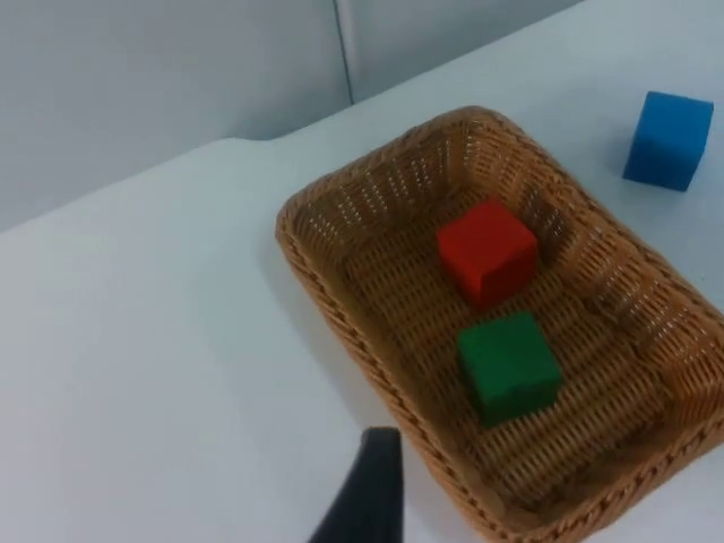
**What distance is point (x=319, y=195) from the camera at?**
49.9 centimetres

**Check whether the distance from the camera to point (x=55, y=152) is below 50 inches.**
yes

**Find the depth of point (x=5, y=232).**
59.4 centimetres

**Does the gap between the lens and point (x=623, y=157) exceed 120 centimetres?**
no

